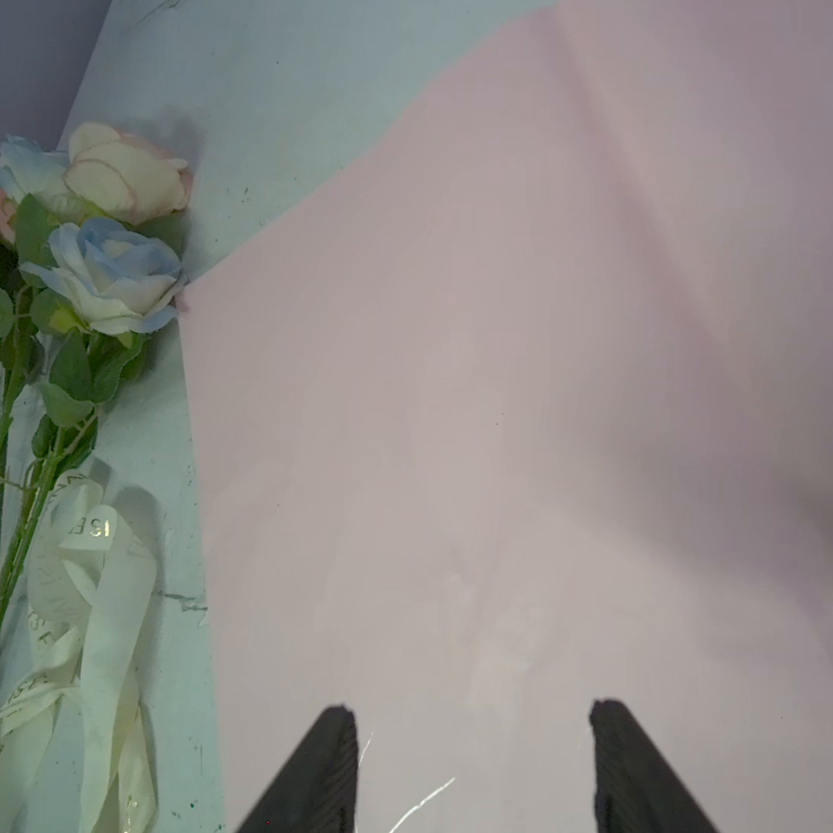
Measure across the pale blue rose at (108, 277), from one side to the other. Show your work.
Actual size ≈ 5.7 cm
Opposite edges: (78, 314), (144, 235)
Size in pixels = √((144 − 78)² + (314 − 235)²) = 103 px
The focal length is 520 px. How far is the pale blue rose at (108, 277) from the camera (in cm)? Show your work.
Depth = focal length × actual size / size in pixels = 520 × 5.7 / 103 = 28.8 cm
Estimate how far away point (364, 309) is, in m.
0.259
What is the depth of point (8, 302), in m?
0.374
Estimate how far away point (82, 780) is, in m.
0.293
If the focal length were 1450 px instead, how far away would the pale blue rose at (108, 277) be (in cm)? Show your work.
Depth = focal length × actual size / size in pixels = 1450 × 5.7 / 103 = 80.2 cm
